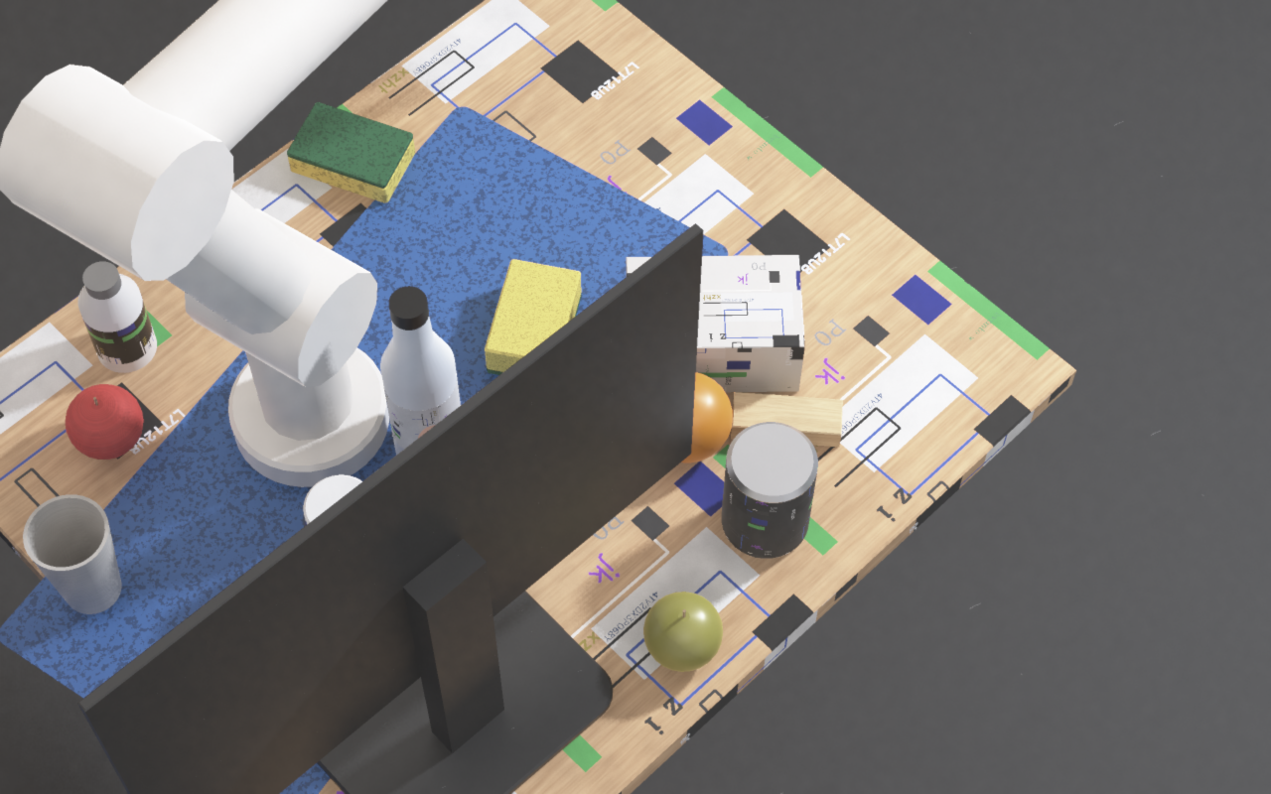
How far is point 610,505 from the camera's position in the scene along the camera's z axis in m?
1.719

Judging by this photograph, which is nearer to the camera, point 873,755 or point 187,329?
point 187,329

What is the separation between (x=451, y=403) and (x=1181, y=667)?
1.277 meters

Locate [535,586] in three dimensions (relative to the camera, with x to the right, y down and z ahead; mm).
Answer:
(-83, 157, 1843)

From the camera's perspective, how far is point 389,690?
164.7 cm

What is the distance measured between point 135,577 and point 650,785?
969 millimetres

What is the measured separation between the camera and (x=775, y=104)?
124.55 inches

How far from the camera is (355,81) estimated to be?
3.180 meters

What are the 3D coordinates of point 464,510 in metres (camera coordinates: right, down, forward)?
(-0.118, 0.078, 1.525)

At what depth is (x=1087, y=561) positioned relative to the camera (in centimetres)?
280.3

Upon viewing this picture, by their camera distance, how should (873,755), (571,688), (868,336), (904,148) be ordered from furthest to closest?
1. (904,148)
2. (873,755)
3. (868,336)
4. (571,688)

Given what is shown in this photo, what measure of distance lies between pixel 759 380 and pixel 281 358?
43.4cm

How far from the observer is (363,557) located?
1.458 metres

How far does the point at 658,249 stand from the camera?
201.1 cm

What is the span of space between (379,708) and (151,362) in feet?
1.503

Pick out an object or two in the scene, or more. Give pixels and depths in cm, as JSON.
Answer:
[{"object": "can", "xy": [769, 489], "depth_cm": 176.5}, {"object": "monitor", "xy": [427, 585], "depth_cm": 153.4}]

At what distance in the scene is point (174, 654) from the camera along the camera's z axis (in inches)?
53.37

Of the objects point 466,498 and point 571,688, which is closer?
point 466,498
